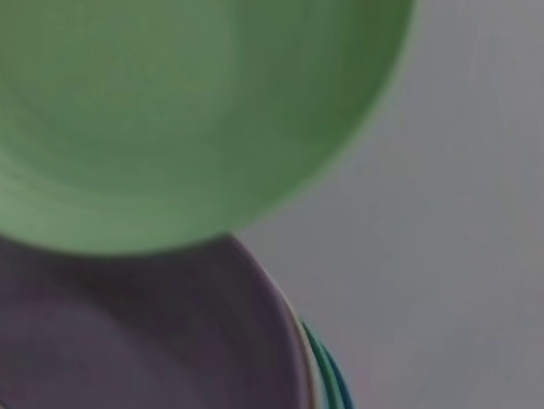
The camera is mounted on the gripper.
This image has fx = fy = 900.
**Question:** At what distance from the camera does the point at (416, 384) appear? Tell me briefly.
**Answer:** It's 514 millimetres away.

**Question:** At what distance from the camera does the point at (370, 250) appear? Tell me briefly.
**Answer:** It's 534 millimetres away.

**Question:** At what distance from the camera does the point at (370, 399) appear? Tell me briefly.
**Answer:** It's 518 millimetres away.

